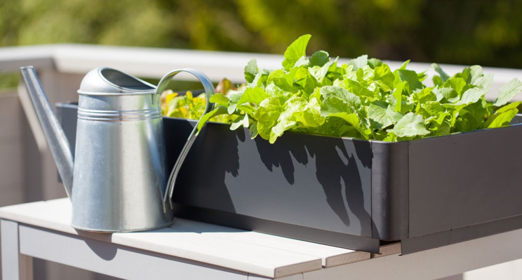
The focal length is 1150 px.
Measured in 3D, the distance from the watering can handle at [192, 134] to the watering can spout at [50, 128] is 28 cm.
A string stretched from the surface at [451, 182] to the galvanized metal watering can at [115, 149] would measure 53 cm.
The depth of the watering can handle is 181 cm.
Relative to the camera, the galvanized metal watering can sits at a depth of 182 cm.
